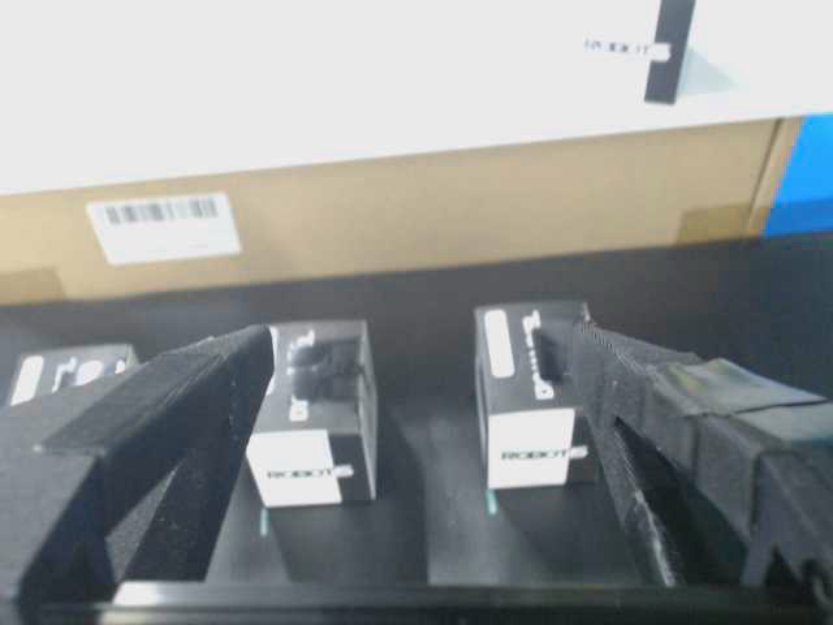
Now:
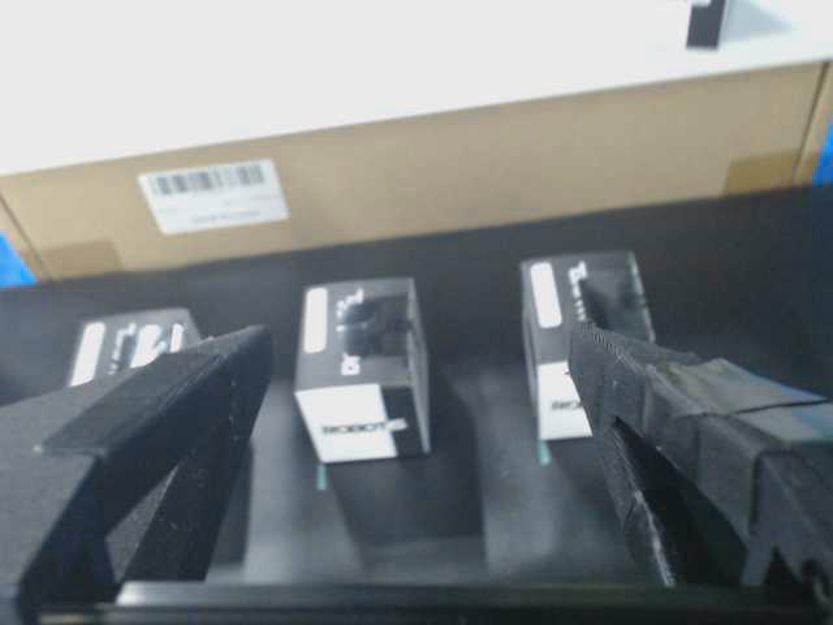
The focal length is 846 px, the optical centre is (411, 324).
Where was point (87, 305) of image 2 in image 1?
[27, 336]
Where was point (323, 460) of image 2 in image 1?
[267, 504]
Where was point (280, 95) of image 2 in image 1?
[236, 130]
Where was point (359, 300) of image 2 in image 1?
[310, 342]
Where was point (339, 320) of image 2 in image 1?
[288, 363]
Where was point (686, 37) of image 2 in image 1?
[645, 90]
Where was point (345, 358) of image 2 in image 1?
[294, 402]
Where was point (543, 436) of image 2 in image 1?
[492, 486]
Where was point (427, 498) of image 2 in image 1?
[373, 546]
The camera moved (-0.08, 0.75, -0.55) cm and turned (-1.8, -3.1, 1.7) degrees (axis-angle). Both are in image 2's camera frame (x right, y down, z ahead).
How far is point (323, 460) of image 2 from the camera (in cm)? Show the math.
Same point in image 1: (267, 504)
Lens distortion: small
With the camera's turn undone = (267, 504) rotated by (1.8, 3.1, -1.7) degrees = (319, 479)
Shift in y = 479 - 460 = 19 px
Pixels from centre = 479 - 324 = 155 px
Depth = (focal length * move down - pixels from centre * move ahead) / shift = (846 * 0.75 - 155 * (-0.55)) / 19 = (634.5 - (-85.25)) / 19 = 719.75 / 19 = 37.9 cm
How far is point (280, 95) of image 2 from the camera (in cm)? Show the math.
Same point in image 1: (236, 130)
Lens distortion: small
With the camera's turn undone = (236, 130) rotated by (1.8, 3.1, -1.7) degrees = (276, 108)
Shift in y = 108 - 95 = 13 px
Pixels from centre = 108 - 324 = -216 px
Depth = (focal length * move down - pixels from centre * move ahead) / shift = (846 * 0.75 - (-216) * (-0.55)) / 13 = (634.5 - 118.8) / 13 = 515.7 / 13 = 39.7 cm
